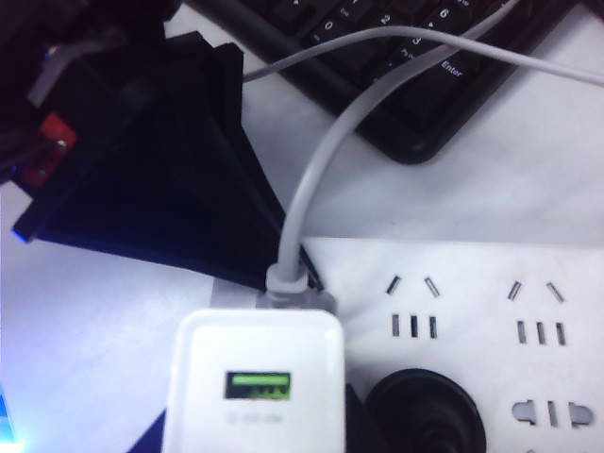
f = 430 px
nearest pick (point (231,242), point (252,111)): point (231,242)
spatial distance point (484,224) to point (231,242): 12 cm
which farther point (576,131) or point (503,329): point (576,131)
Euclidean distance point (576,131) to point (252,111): 16 cm
